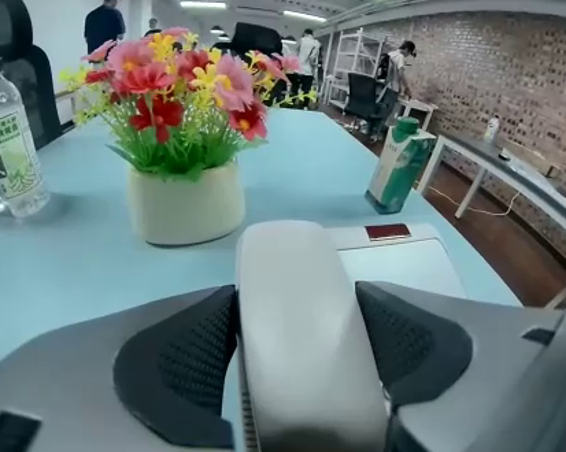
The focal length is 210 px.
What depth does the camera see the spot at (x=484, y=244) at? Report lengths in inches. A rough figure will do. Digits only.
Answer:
51
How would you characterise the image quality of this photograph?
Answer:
The image is somewhat soft, with blurred detail in the background.
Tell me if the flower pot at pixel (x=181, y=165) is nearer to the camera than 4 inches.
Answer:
No.
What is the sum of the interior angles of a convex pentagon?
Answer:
540 degrees
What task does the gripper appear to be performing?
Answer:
Grasping a pale, rounded object
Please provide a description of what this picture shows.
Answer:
A gripper holds a pale, rounded object above a light blue table with a pot of colourful flowers, a bottle and a green and white carton, while people stand in the room behind.
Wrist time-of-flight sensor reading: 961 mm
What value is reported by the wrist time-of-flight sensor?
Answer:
The wrist time-of-flight sensor reports 961 mm.
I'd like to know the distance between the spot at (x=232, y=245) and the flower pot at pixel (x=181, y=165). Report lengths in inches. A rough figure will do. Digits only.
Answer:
4
